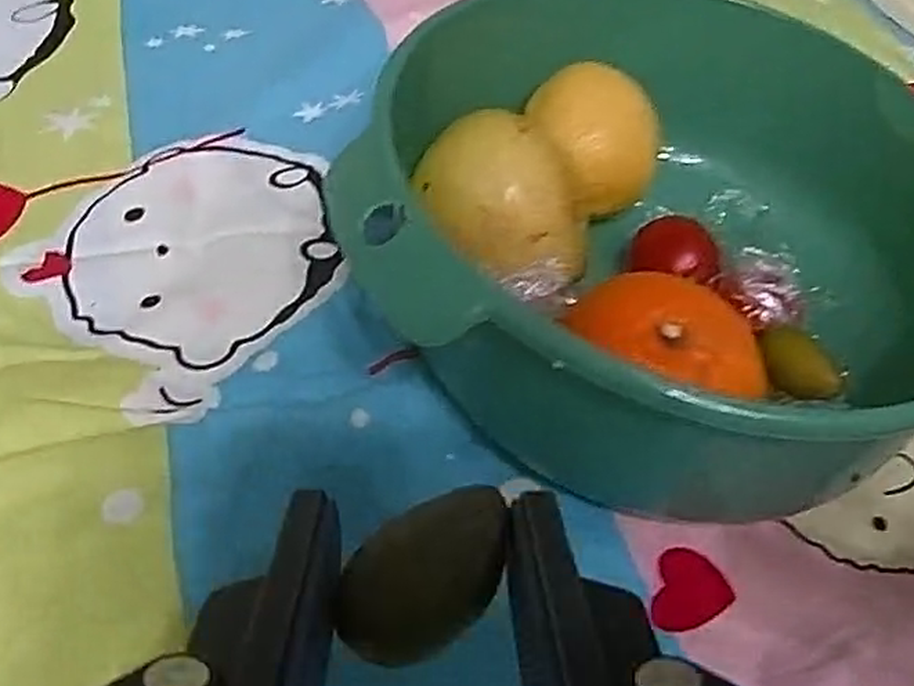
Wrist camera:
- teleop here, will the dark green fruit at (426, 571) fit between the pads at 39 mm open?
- Yes.
